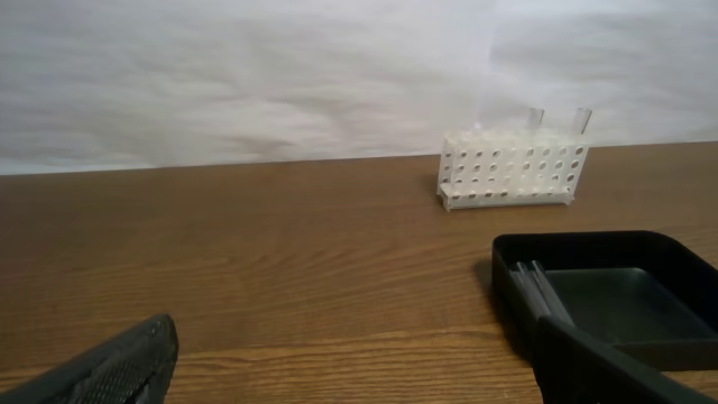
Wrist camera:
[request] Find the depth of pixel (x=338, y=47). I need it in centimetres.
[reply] From the lens, pixel (x=338, y=47) is about 55.2 centimetres away.
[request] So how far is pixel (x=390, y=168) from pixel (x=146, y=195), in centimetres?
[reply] Between pixel (x=390, y=168) and pixel (x=146, y=195), the distance is 37.6 centimetres.
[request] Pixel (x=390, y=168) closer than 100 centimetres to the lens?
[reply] yes
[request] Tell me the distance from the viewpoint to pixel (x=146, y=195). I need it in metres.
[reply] Relative to the camera, pixel (x=146, y=195) sits at a depth of 0.532 metres.
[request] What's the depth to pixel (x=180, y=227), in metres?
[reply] From the lens, pixel (x=180, y=227) is about 0.459 metres away.
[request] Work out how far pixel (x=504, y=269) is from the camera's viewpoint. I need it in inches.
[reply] In this image, the depth of pixel (x=504, y=269) is roughly 12.8 inches.
